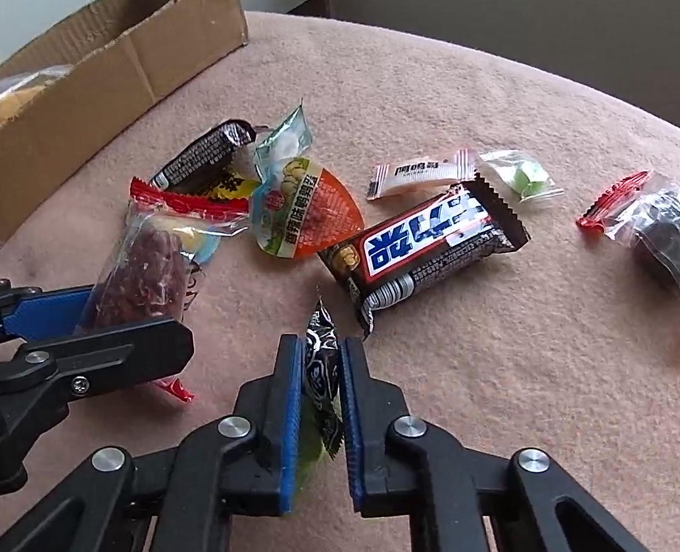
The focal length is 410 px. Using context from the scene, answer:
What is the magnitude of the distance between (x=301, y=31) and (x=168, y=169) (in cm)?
18.4

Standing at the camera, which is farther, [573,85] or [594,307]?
[573,85]

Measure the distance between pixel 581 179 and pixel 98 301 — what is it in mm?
215

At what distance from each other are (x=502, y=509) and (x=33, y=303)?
15.8 centimetres

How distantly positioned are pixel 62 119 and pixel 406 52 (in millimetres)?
226

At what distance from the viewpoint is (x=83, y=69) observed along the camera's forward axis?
179mm

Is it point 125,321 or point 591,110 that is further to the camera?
point 591,110

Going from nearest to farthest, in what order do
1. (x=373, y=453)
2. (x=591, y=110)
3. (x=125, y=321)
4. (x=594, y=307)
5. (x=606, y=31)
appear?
(x=373, y=453) → (x=125, y=321) → (x=594, y=307) → (x=591, y=110) → (x=606, y=31)

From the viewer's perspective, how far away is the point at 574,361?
0.129 metres

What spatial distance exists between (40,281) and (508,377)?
222 millimetres

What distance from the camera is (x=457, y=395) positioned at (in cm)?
13.0

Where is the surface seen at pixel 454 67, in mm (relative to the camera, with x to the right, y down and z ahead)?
(76, -132, 228)

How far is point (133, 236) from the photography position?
0.124m

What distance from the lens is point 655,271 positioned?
0.135 metres

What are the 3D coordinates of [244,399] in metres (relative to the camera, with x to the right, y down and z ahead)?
(-0.022, 0.030, 0.092)

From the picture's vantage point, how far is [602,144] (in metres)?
0.182

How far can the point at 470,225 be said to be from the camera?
14.3 centimetres

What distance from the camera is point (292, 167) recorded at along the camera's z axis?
0.163m

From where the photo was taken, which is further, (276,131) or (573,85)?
(573,85)

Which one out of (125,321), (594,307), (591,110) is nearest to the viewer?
(125,321)

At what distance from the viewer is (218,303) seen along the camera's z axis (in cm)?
15.8

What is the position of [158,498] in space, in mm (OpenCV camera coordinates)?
(-34, 44, 64)

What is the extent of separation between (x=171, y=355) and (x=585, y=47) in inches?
27.69
